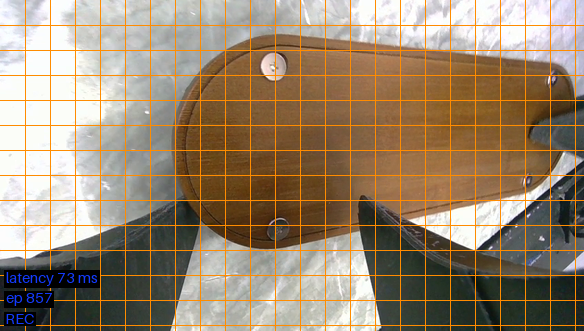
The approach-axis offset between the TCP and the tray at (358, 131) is 3.1 cm.
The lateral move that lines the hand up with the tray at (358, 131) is 4.0 cm to the right.
